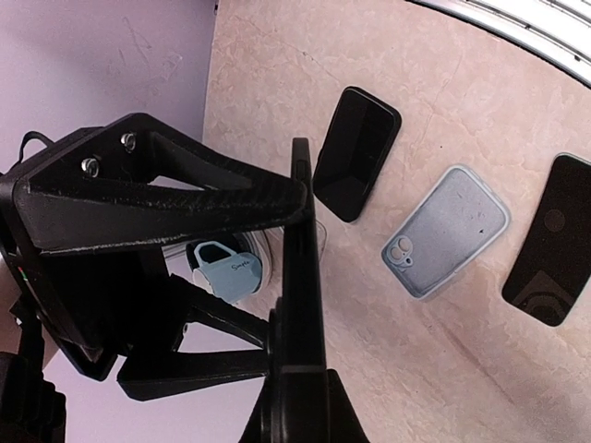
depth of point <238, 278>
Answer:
0.536 m
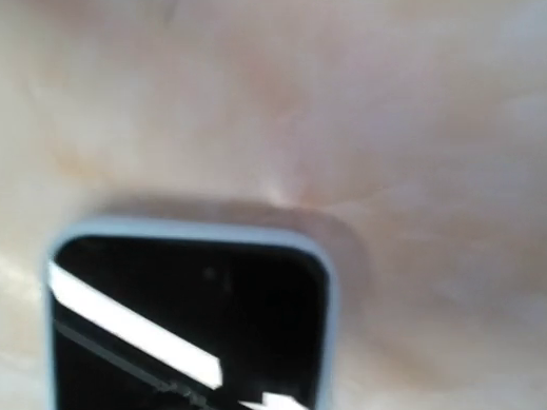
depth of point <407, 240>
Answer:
0.130 m
